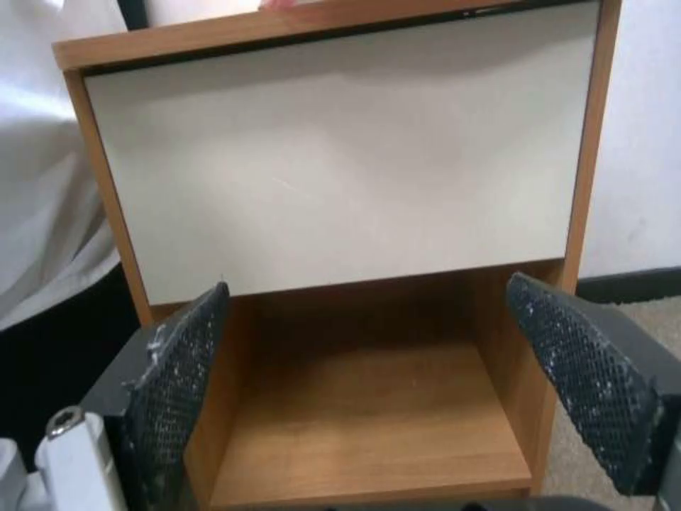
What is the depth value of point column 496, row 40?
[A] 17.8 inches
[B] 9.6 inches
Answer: [B] 9.6 inches
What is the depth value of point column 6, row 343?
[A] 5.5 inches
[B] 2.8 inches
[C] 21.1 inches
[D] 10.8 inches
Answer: [D] 10.8 inches
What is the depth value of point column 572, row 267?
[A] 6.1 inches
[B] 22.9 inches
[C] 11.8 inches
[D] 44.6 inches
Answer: [C] 11.8 inches
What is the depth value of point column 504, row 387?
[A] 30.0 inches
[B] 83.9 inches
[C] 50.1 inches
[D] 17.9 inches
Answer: [D] 17.9 inches
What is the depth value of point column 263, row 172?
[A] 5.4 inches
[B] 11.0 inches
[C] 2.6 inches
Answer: [B] 11.0 inches
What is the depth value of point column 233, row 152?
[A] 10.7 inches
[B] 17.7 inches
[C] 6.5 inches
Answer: [A] 10.7 inches
